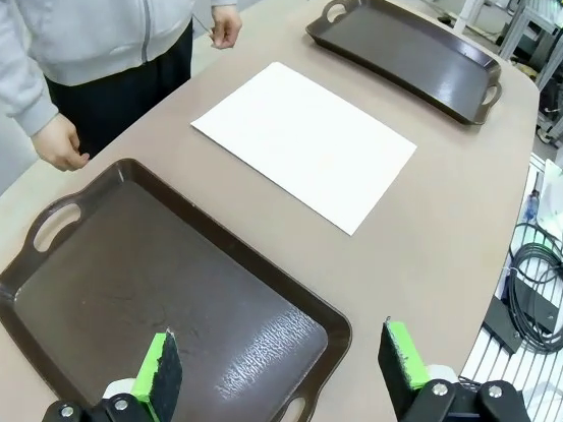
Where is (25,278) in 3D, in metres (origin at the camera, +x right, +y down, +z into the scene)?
(-0.341, 0.088, 0.402)

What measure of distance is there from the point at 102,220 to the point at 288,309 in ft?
0.898

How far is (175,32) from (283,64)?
0.224 metres

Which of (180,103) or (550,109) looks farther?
(550,109)

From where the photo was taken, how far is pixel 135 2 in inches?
19.54

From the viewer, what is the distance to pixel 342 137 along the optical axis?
56.6 centimetres

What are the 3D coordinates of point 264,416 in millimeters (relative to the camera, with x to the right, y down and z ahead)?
(-17, 226, 360)

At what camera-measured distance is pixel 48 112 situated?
44.6 cm

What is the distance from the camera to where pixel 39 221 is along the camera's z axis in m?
0.416

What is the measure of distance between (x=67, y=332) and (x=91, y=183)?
0.202 metres

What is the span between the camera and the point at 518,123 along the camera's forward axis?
0.651m

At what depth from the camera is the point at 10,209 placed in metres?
1.419

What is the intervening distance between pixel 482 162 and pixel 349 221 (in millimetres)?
293

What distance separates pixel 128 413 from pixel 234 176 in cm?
44.3

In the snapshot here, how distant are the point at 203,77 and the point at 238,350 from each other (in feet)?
1.499

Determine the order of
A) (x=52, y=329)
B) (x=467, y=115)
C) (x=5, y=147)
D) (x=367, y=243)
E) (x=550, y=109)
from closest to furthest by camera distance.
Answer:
(x=52, y=329) < (x=367, y=243) < (x=467, y=115) < (x=5, y=147) < (x=550, y=109)

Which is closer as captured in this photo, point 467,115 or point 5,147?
point 467,115

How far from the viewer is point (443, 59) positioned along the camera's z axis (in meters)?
0.708

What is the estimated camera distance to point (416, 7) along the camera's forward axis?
252.6cm

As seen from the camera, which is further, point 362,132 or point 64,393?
point 362,132

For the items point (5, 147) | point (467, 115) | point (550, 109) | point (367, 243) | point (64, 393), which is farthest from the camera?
point (550, 109)

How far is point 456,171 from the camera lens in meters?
0.560

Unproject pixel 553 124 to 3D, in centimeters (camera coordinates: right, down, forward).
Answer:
(168.6, -54.6, 178.8)
